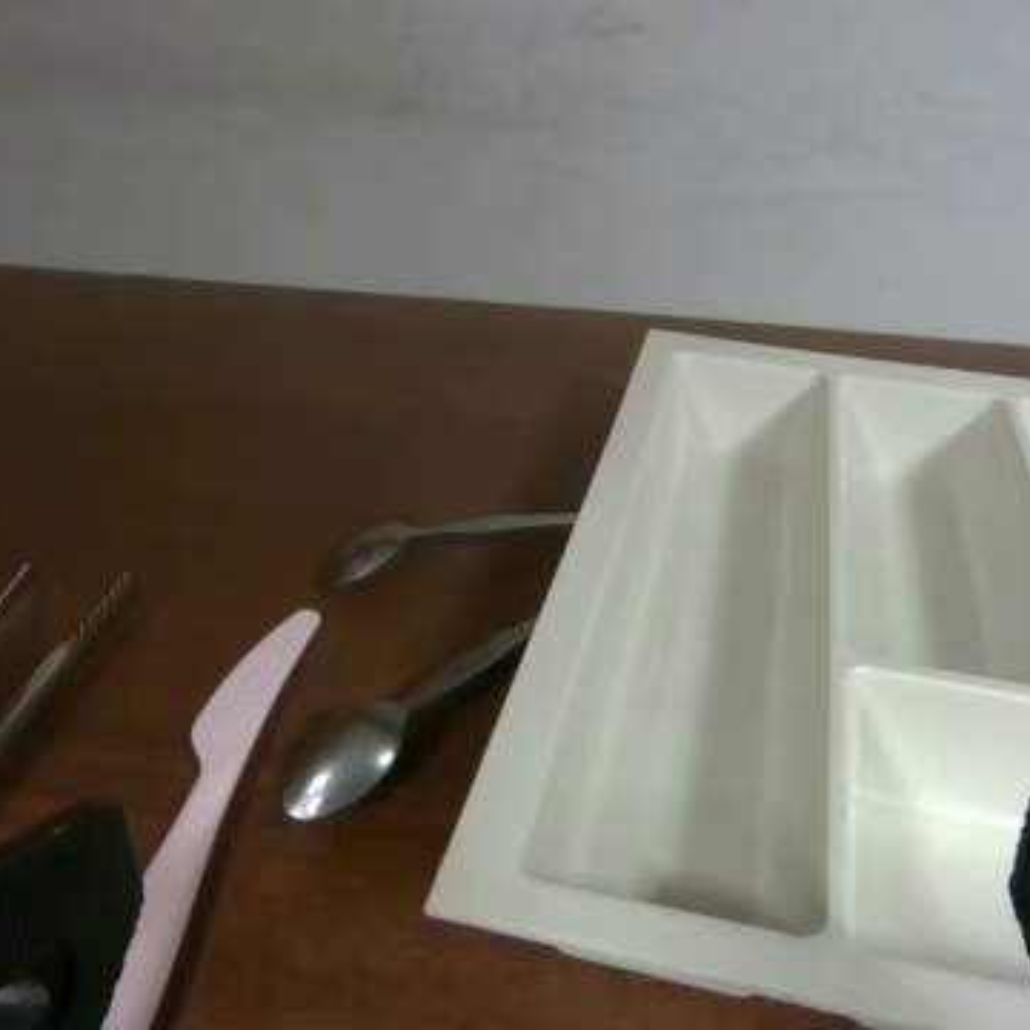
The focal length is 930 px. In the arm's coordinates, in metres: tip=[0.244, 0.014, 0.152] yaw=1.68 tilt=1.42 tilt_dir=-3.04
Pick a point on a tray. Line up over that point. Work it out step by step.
Tray: at (773, 516)
Where the gripper would land: below the image
Offset right in the image: about 0.096 m
Offset up in the image: about 0.295 m
Image right, in the arm's axes = (cos(yaw), sin(yaw)) = (cos(1.68), sin(1.68)) = (-0.109, 0.994)
Image up, in the arm's axes = (-sin(yaw), cos(yaw)) = (-0.994, -0.109)
Move = offset right * image right + offset up * image up = 0.096 * (-0.109, 0.994) + 0.295 * (-0.994, -0.109) = (-0.304, 0.063) m
New position = tip + move = (0.244, 0.014) + (-0.304, 0.063) = (-0.060, 0.077) m
Length of the move = sqrt((-0.304)^2 + 0.063^2) = 0.310 m
Lined up before the move (within 0.02 m)? 0.310 >= 0.02, so no
